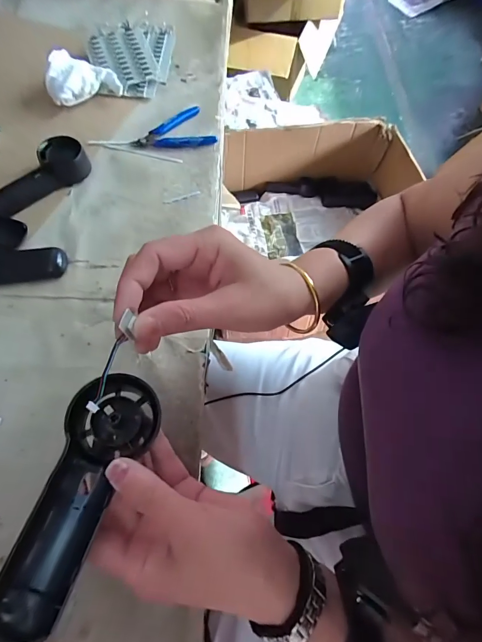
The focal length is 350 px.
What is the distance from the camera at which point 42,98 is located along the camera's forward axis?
58.0 centimetres

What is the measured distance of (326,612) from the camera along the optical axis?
9.09 inches

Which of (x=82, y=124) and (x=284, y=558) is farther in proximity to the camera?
(x=82, y=124)

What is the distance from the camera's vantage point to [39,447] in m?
0.33

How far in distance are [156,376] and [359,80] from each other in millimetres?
2106

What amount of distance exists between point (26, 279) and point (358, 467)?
16.10 inches

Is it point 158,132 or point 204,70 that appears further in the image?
point 204,70

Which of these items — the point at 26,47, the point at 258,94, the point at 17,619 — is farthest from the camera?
the point at 258,94

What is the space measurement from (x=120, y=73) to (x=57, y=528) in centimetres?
63.1

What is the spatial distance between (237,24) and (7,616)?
190.0 centimetres

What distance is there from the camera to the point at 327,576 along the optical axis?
25.4 cm

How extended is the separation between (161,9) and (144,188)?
17.91 inches

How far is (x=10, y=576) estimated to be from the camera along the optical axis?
0.20 metres

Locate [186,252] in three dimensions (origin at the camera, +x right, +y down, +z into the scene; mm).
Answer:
(-36, -45, 230)

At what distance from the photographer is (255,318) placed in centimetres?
24.2

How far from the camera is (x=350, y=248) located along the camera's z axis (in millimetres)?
321

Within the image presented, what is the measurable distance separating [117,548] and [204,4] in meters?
0.92

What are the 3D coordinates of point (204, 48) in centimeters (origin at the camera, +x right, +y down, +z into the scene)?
(-6.6, -48.8, 63.2)

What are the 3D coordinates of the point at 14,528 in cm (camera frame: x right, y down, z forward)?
(-19.5, 17.9, 30.4)

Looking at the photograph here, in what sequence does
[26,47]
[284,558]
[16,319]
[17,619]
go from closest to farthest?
[17,619]
[284,558]
[16,319]
[26,47]

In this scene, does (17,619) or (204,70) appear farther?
(204,70)

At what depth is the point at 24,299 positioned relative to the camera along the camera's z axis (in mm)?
402

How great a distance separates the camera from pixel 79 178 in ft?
1.55
